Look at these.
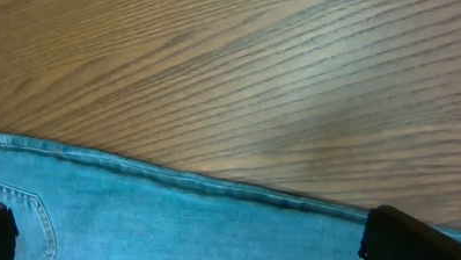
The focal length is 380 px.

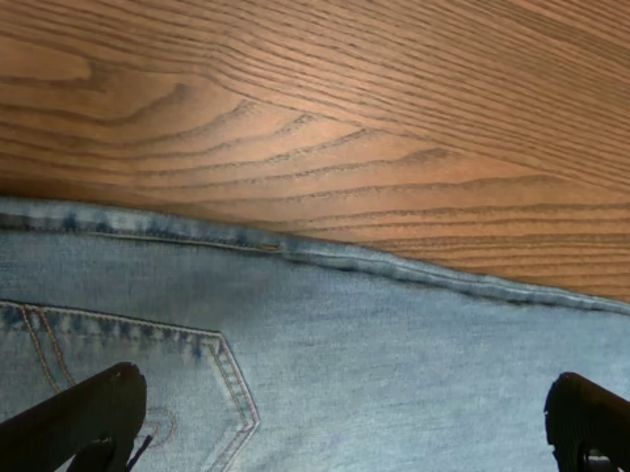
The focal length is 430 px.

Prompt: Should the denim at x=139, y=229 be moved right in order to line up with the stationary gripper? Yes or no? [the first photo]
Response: Yes.

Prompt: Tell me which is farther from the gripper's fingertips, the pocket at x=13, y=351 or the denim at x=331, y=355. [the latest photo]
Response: The pocket.

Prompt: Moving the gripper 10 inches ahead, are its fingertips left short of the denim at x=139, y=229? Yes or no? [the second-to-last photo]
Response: No.

